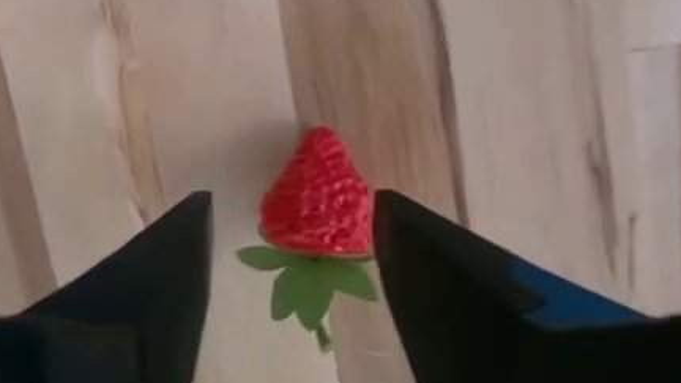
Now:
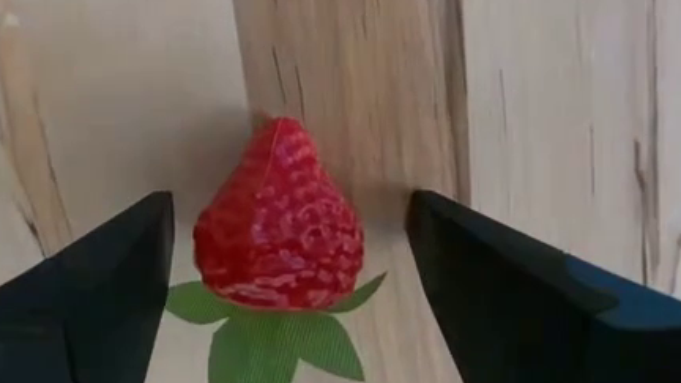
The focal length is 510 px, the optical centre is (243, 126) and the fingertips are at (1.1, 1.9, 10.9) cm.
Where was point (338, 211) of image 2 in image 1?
[361, 187]
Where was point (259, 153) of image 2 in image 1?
[305, 150]
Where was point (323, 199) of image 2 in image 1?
[350, 179]
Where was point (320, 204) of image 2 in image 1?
[348, 182]
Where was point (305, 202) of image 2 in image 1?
[337, 181]
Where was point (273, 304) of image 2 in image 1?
[316, 247]
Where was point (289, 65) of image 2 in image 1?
[325, 89]
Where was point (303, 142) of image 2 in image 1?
[335, 142]
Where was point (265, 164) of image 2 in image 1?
[310, 157]
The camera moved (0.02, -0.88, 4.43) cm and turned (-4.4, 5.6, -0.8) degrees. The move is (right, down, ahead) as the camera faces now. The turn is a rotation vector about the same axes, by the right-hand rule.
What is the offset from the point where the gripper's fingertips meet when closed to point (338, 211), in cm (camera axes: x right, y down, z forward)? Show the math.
Same point in image 1: (361, 187)
Lens distortion: small
Corrected for the turn = (361, 187) rotated by (4.4, -5.6, 0.8) degrees = (308, 148)
Disparity in y = 148 - 211 = -63 px
Pixels from centre = 148 - 126 = 22 px
Depth = (focal length * move down - pixels from centre * move ahead) / disparity = (510 * (-0.88) - 22 * 4.43) / (-63) = (-448.8 - 97.46) / (-63) = -546.26 / (-63) = 8.7 cm
Right of the camera = (x - centre x) * depth / focal length = (338 - 243) * 8.7 / 510 = 1.6 cm
Down from the camera = (y - centre y) * depth / focal length = (211 - 126) * 8.7 / 510 = 1.4 cm
From the fingertips = (right, down, depth) - fingertips = (1.6, 1.4, 8.7) - (1.1, 1.9, 10.9) = (0.5, -0.5, -2.2) cm
Would closing now pinch that exact spot? maybe
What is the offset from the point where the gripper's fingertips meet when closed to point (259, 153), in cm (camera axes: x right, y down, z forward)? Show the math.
Same point in image 1: (305, 150)
Lens distortion: small
Corrected for the turn = (305, 150) rotated by (4.4, -5.6, 0.8) degrees = (255, 111)
Disparity in y = 111 - 153 = -42 px
Pixels from centre = 111 - 126 = -15 px
Depth = (focal length * move down - pixels from centre * move ahead) / disparity = (510 * (-0.88) - (-15) * 4.43) / (-42) = (-448.8 - (-66.45)) / (-42) = -382.35 / (-42) = 9.1 cm
Right of the camera = (x - centre x) * depth / focal length = (259 - 243) * 9.1 / 510 = 0.3 cm
Down from the camera = (y - centre y) * depth / focal length = (153 - 126) * 9.1 / 510 = 0.5 cm
From the fingertips = (right, down, depth) - fingertips = (0.3, 0.5, 9.1) - (1.1, 1.9, 10.9) = (-0.8, -1.4, -1.8) cm
Would closing now pinch that exact spot? no
